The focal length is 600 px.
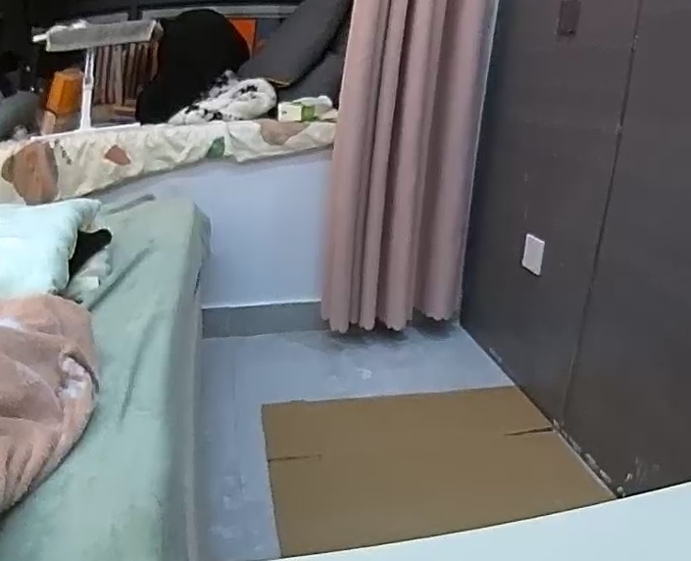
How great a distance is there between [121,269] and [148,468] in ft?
1.84

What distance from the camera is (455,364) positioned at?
5.446 feet

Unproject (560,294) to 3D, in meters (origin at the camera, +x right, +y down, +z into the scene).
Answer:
(0.487, 0.022, 1.326)

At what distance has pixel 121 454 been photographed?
496 mm

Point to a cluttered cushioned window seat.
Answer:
(102, 161)

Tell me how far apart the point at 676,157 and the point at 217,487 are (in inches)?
41.78

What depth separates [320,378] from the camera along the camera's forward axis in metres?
1.58

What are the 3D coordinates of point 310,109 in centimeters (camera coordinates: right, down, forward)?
(-11.7, -50.1, 171.4)

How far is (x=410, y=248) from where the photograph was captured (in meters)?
1.70

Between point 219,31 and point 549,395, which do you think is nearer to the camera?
point 549,395

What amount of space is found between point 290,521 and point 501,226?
994mm

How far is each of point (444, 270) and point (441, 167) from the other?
1.017 feet

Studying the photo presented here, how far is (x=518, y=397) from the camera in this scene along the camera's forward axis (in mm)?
1473

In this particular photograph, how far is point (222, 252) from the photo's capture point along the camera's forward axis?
1.77 metres

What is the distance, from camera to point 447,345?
70.67 inches

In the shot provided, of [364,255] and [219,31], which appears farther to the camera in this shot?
[219,31]

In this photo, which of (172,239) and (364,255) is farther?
(364,255)

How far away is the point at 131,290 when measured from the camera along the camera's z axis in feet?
2.97
